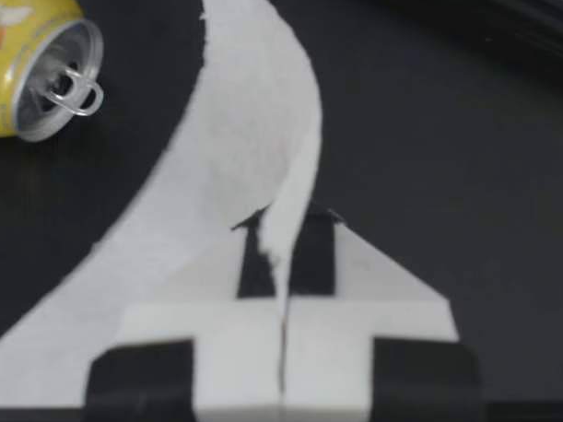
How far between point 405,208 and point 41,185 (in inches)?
6.26

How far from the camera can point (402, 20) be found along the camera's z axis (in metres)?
0.313

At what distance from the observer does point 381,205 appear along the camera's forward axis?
0.265 meters

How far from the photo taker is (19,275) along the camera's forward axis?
0.757 ft

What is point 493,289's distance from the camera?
0.833 ft

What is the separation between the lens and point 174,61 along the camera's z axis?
28.4cm

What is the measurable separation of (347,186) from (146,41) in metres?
0.120

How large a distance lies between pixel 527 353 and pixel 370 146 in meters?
0.113

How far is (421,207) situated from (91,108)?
150mm

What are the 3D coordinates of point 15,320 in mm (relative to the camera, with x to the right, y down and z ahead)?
(-101, 41, 222)

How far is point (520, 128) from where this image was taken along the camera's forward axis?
11.56 inches

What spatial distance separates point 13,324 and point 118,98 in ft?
0.361

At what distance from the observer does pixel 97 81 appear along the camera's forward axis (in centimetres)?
27.2

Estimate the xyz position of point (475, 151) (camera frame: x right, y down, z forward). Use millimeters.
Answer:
(94, -29, 284)

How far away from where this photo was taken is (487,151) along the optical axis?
285 mm

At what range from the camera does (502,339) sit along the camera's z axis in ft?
0.803

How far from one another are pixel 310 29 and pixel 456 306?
156mm

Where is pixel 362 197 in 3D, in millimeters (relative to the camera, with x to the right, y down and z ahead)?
(37, -6, 265)
